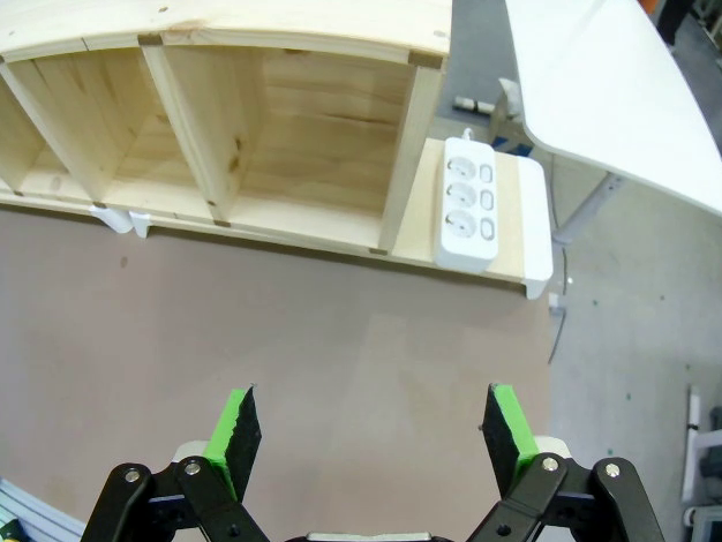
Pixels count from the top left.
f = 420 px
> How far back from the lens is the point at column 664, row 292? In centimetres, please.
159.6 cm, roughly.
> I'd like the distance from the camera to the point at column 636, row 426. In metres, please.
Around 1.340 m.
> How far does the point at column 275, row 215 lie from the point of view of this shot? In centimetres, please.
The camera is 48.2 cm from the point at column 275, row 215.
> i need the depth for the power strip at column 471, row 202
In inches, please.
It's about 19.0 in away.
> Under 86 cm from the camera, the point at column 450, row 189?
Yes.
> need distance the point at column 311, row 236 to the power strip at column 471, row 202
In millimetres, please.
Estimated: 192 mm.
